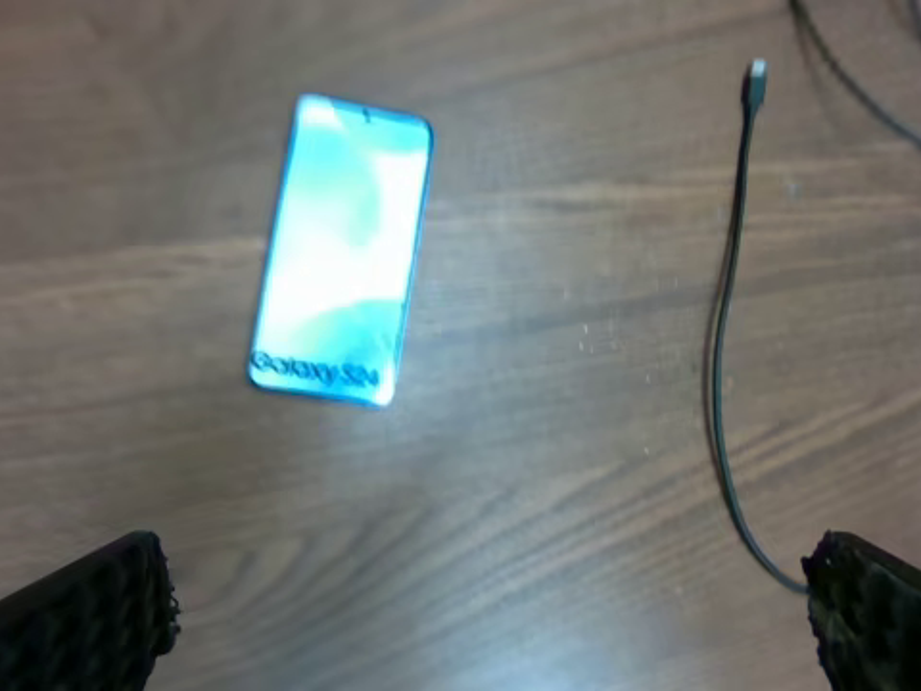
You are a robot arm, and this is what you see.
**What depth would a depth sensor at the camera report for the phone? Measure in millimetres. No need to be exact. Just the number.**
332

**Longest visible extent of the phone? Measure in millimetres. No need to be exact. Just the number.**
156

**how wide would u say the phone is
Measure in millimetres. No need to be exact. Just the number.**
75

